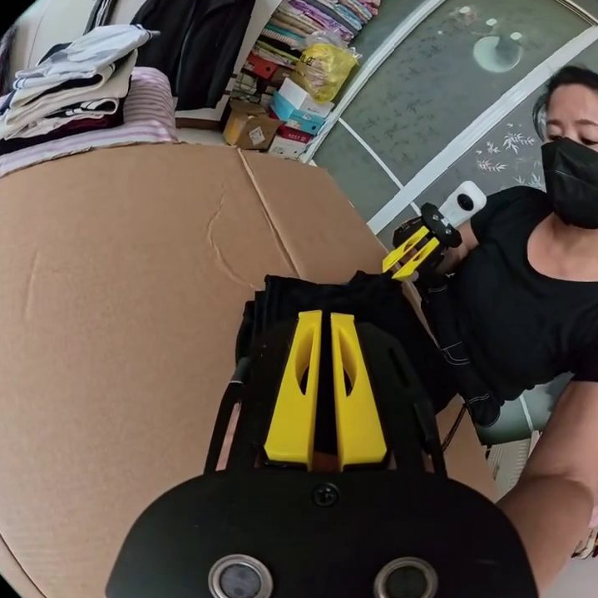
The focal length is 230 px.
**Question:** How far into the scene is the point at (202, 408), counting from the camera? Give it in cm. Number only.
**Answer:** 23.8

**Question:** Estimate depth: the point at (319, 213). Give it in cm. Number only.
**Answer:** 52.3

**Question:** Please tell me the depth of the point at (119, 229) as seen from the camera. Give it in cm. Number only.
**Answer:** 28.4

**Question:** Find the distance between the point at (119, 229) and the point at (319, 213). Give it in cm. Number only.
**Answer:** 40.6

